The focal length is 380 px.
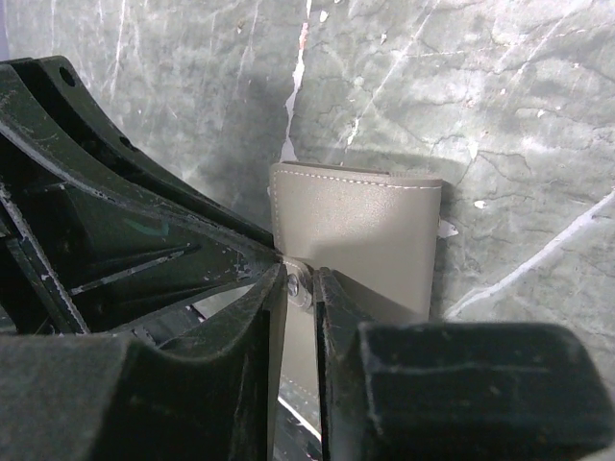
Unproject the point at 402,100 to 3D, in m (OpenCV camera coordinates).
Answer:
(0.031, -0.046, 0.135)

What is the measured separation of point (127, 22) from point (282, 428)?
0.28 m

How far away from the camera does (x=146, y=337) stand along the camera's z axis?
0.33 meters

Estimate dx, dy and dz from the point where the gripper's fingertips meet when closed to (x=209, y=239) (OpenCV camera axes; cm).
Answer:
(-3.9, -1.2, 0.4)

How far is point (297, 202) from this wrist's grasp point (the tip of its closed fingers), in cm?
2.8

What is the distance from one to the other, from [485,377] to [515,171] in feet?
0.33

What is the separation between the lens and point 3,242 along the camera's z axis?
12.6 centimetres

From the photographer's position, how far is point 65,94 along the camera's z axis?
13.9 cm

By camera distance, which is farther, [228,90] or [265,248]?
[228,90]

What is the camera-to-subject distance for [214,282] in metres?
0.16

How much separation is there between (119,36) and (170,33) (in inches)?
2.82

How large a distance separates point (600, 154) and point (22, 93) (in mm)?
171

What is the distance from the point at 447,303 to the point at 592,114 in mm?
74

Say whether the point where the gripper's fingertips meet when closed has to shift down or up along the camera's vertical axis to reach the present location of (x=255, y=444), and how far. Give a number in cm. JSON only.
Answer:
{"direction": "down", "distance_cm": 2.8}

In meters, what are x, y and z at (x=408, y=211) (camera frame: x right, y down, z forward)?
(0.031, -0.005, 0.124)

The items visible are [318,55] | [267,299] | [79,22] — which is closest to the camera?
[267,299]

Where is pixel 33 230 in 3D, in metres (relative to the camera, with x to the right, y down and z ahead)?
(-0.096, 0.001, 0.127)

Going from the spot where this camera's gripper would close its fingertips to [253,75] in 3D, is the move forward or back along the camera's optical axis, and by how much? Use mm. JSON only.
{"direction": "forward", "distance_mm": 34}

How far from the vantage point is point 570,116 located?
103mm

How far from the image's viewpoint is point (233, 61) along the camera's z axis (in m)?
0.19

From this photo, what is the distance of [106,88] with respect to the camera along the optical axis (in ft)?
0.98

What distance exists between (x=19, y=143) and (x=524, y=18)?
152mm

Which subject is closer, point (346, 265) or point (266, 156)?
point (346, 265)

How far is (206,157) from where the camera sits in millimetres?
224

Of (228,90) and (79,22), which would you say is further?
(79,22)

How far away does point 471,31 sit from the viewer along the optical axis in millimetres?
115

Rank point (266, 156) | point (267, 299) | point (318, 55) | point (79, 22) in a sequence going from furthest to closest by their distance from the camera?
point (79, 22)
point (266, 156)
point (318, 55)
point (267, 299)
